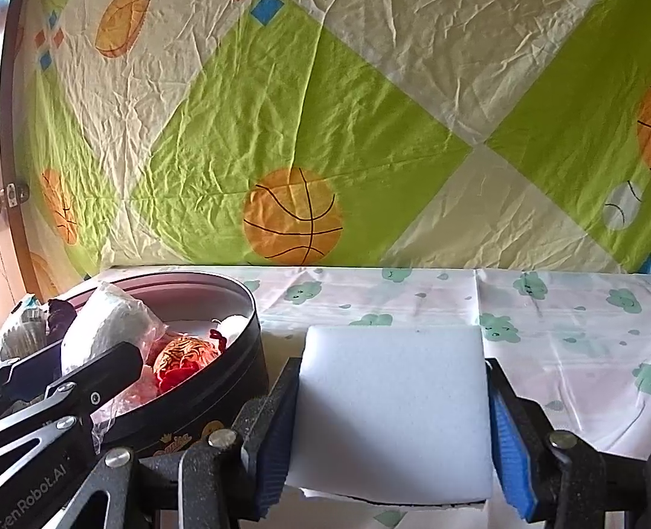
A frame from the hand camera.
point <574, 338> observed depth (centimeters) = 28.1
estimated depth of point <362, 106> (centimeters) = 41.8
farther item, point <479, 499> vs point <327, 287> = point <327, 287>
